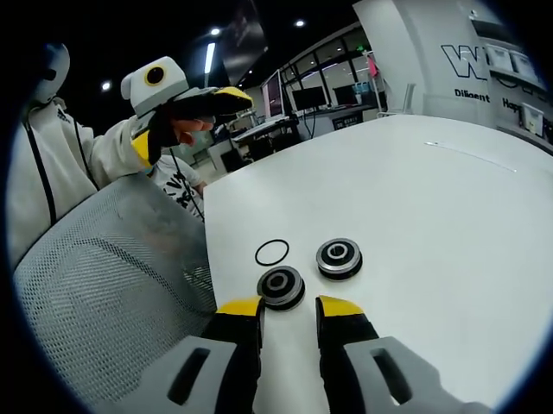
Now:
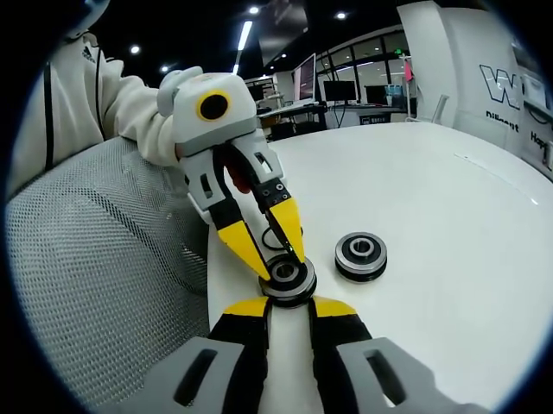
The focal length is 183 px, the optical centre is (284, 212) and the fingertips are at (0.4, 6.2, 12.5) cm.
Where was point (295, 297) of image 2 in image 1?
[287, 301]
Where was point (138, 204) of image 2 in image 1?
[144, 246]
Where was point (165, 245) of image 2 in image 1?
[172, 277]
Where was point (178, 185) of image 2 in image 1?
[174, 221]
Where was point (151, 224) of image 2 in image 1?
[158, 261]
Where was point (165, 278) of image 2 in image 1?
[177, 306]
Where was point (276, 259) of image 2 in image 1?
[268, 272]
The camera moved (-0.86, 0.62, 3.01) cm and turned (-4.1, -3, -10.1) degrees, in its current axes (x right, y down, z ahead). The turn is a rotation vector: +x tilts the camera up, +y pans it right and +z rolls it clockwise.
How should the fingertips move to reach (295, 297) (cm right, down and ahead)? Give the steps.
In image 1: (287, 301)
Lens distortion: too large to triangulate
Depth by eye ~ 11.4 cm
Right of the camera ~ 0.8 cm
Down from the camera ~ 5.8 cm
Offset = (right, down, depth) - fingertips = (0.8, 5.8, 11.4) - (0.4, 6.2, 12.5) = (0.4, -0.4, -1.1) cm
Would closing now pinch that exact spot? yes
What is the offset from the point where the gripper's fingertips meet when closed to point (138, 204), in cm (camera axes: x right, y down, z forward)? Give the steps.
In image 1: (144, 246)
Lens distortion: too large to triangulate
Depth by eye ~ 15.7 cm
Right of the camera ~ -16.3 cm
Down from the camera ~ -0.8 cm
Offset = (right, down, depth) - fingertips = (-16.3, -0.8, 15.7) - (0.4, 6.2, 12.5) = (-16.7, -7.0, 3.2) cm
Would closing now pinch that exact spot? no
